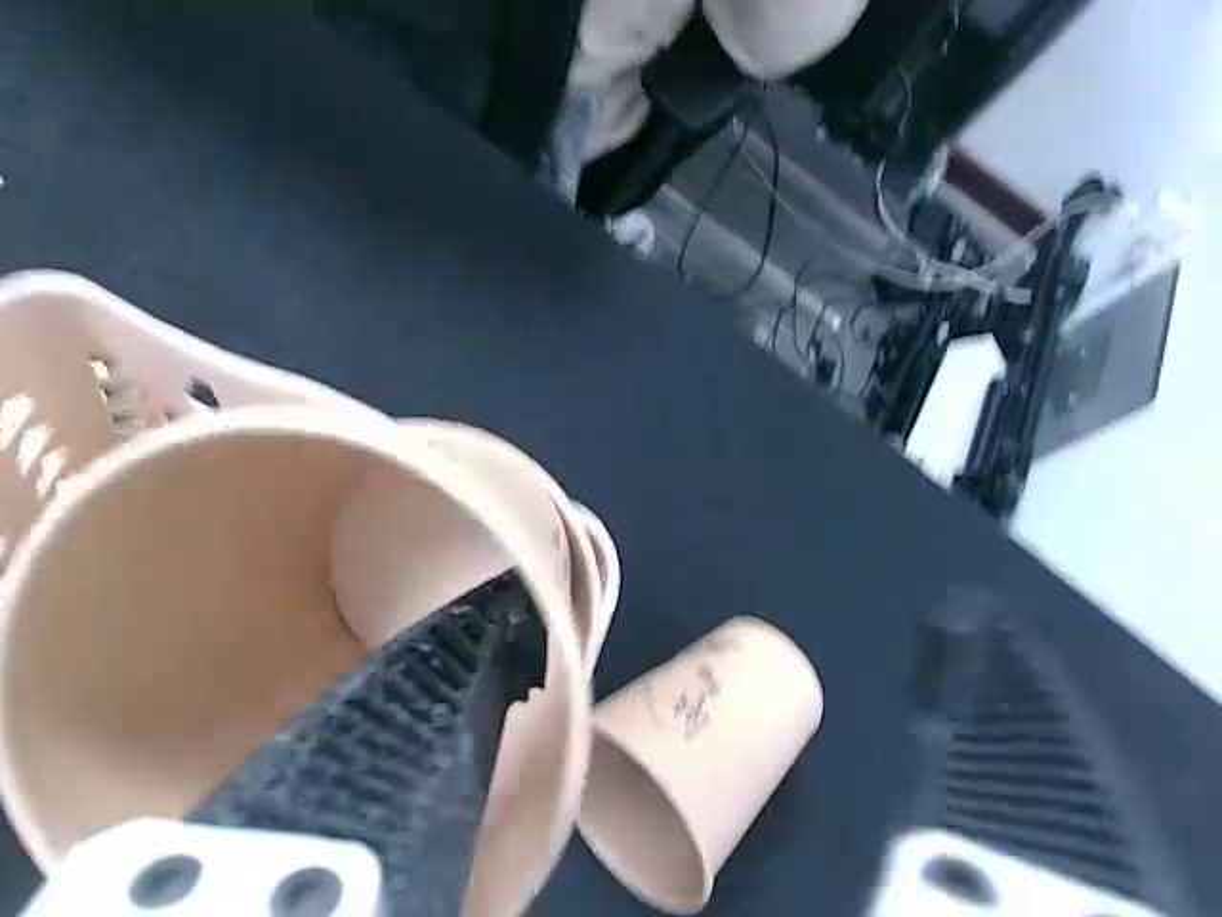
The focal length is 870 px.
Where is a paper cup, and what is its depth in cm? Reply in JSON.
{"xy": [701, 736], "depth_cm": 28.6}
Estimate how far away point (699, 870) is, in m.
0.312
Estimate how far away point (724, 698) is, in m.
0.299
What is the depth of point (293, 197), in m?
0.397
